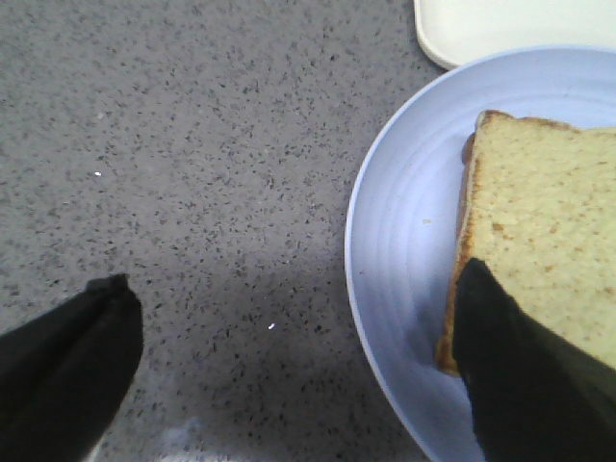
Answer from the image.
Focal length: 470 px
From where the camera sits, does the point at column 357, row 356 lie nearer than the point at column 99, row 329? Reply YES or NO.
NO
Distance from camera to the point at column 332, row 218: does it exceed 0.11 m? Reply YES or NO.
YES
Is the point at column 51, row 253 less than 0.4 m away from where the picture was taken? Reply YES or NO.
YES
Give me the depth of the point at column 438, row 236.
0.233 m
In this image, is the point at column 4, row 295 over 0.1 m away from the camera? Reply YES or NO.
YES
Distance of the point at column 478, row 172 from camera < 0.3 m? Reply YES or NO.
YES
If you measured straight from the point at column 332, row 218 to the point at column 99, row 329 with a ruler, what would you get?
0.169 m
